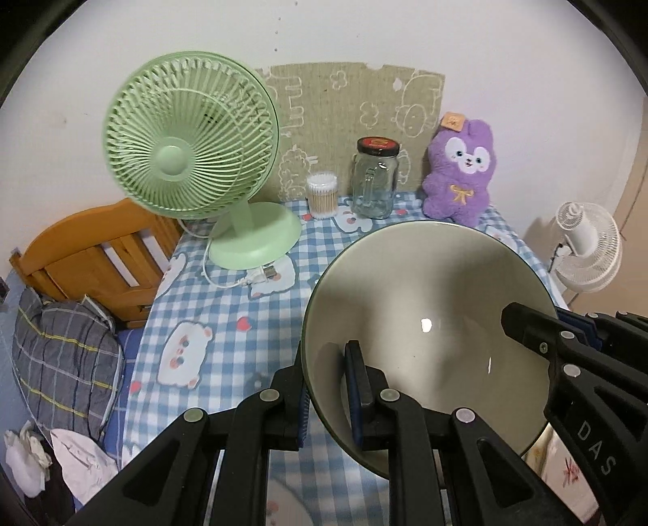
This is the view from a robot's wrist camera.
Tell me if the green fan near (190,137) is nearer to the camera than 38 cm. Yes
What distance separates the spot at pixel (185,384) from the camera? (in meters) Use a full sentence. The distance between the lens and the spot at pixel (185,384) is 0.251 m.
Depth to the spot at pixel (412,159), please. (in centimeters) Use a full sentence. The spot at pixel (412,159) sits 44.2 cm from the camera.
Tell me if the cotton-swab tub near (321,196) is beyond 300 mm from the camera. Yes
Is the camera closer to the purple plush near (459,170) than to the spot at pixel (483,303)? No
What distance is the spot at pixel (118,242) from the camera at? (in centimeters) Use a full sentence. The spot at pixel (118,242) appears at a camera distance of 45.5 cm.
